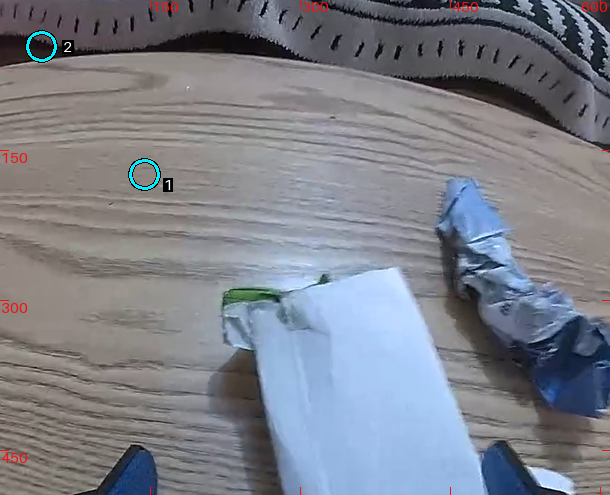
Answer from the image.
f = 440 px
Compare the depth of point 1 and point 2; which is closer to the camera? point 1
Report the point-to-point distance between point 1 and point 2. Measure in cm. Estimated: 62.5 cm.
